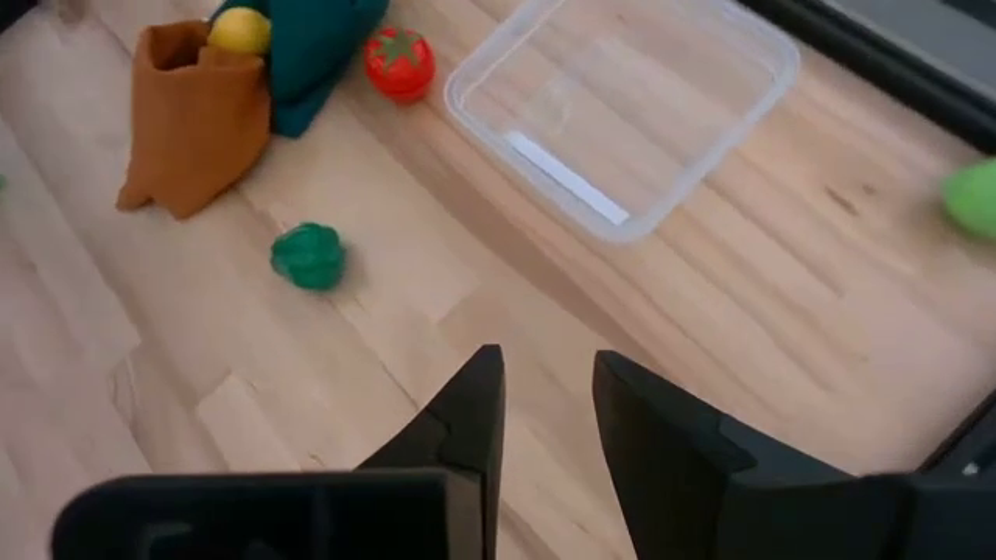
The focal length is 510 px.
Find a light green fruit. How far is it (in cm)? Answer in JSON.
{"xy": [970, 185], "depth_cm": 30.3}
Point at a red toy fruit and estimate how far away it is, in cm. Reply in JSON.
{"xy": [399, 61], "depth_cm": 38.5}
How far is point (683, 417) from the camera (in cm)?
7.5
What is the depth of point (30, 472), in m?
0.397
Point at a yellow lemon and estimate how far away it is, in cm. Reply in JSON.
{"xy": [240, 31], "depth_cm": 42.9}
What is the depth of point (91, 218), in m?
0.456
